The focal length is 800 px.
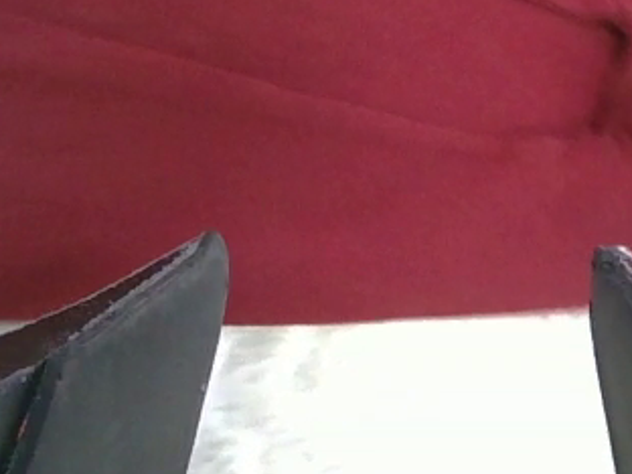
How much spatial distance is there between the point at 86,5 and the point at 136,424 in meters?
0.167

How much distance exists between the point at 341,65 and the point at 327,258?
2.88 inches

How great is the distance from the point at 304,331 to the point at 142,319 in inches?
7.64

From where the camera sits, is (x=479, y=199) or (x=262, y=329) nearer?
(x=262, y=329)

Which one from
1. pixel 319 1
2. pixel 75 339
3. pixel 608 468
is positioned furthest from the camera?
pixel 608 468

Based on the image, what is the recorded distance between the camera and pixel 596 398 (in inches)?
16.64

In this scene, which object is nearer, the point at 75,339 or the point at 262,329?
the point at 75,339

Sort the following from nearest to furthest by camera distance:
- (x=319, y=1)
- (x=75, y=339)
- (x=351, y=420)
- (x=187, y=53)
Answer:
(x=75, y=339)
(x=187, y=53)
(x=319, y=1)
(x=351, y=420)

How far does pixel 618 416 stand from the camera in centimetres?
12.5

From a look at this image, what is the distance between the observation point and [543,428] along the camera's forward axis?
0.397m

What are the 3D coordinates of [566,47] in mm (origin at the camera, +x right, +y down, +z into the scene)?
(123, -93, 374)

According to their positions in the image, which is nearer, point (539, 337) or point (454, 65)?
point (454, 65)

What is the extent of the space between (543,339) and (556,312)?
0.050ft

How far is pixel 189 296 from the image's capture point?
134 mm

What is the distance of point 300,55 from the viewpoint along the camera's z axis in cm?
28.9

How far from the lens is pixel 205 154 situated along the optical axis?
271 millimetres

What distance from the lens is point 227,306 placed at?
0.284 meters

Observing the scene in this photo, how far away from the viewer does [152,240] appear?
26.5 cm

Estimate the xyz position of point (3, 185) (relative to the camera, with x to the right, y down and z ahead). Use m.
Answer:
(-0.087, -0.015, 0.237)

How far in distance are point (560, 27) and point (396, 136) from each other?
0.389 ft

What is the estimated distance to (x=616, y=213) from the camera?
1.338 ft

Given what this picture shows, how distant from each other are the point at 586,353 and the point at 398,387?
0.133 metres

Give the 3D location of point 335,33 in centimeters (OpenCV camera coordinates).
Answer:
(0.7, -7.7, 29.6)
